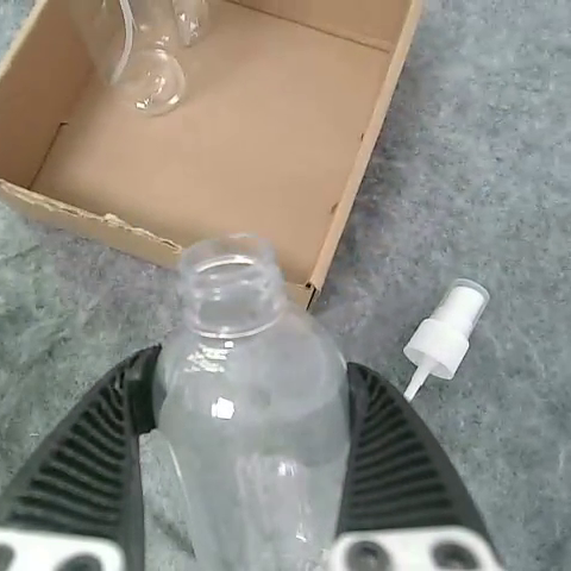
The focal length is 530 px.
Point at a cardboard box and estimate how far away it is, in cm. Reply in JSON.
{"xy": [236, 156], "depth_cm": 28.4}
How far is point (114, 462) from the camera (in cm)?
9.7
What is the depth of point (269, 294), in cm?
12.0
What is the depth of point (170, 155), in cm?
28.6
